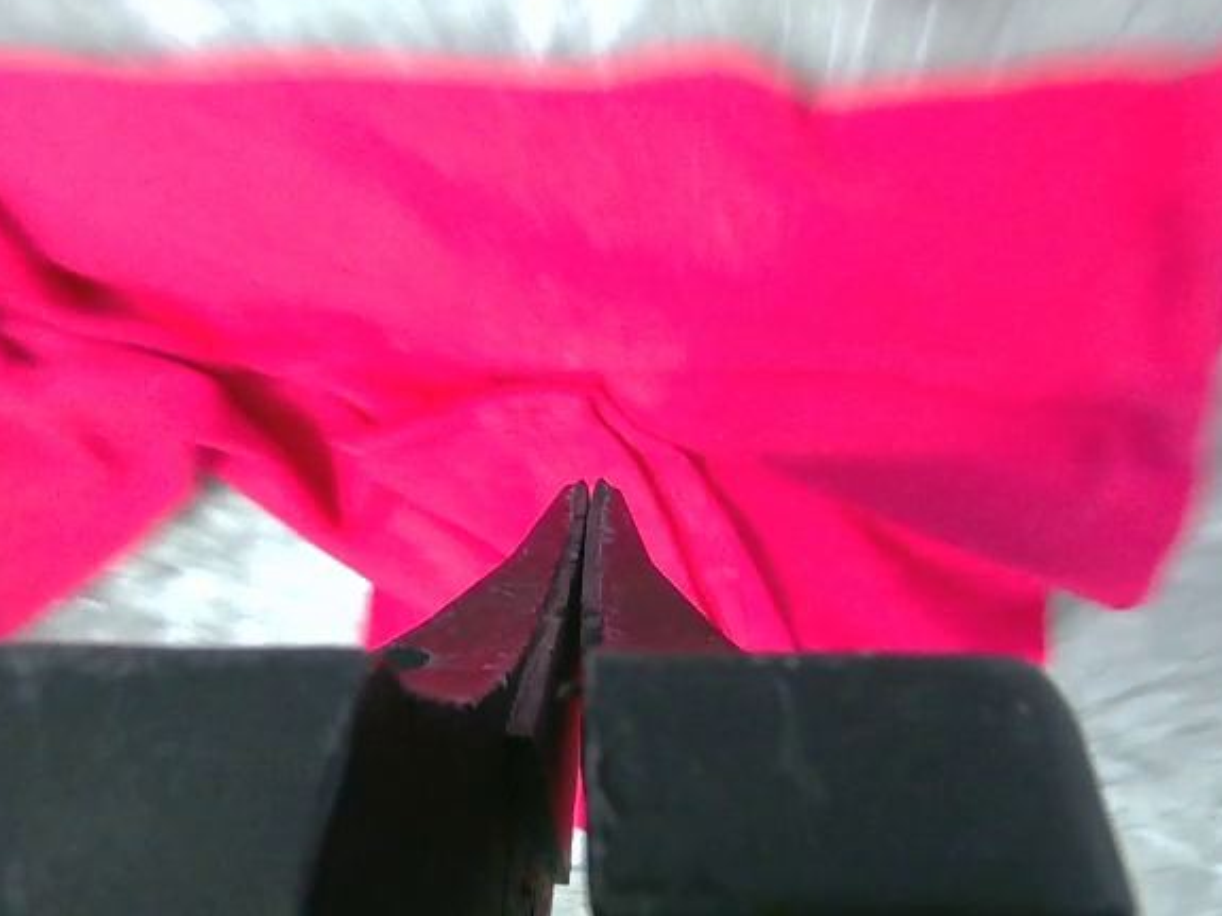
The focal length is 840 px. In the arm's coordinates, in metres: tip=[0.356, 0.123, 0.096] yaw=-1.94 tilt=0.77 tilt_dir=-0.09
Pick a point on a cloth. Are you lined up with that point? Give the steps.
Cloth: at (885, 345)
Going straight down, the gripper lands at: (661, 446)
Gap right in the image ≈ 0.051 m
Gap up in the image ≈ 0.026 m
Image right, in the arm's axes = (cos(yaw), sin(yaw)) = (cos(-1.94), sin(-1.94)) = (-0.361, -0.933)
Image up, in the arm's axes = (-sin(yaw), cos(yaw)) = (0.933, -0.361)
Move = gap right × image right + gap up × image up = 0.051 × (-0.361, -0.933) + 0.026 × (0.933, -0.361) = (0.006, -0.057) m
Target = tip + move = (0.356, 0.123) + (0.006, -0.057) = (0.362, 0.066) m
Length of the move = √(0.006² + (-0.057)²) = 0.057 m
Lined up (within 0.02 m)? 0.057 ≥ 0.02, so no
